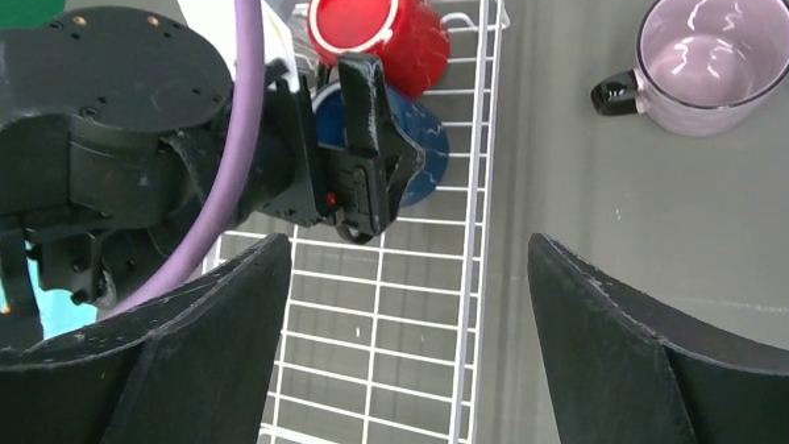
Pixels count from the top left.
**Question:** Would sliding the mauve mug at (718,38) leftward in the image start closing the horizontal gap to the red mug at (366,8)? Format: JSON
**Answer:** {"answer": "yes"}

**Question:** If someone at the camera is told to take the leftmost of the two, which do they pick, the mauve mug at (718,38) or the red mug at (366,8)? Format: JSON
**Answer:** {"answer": "the red mug"}

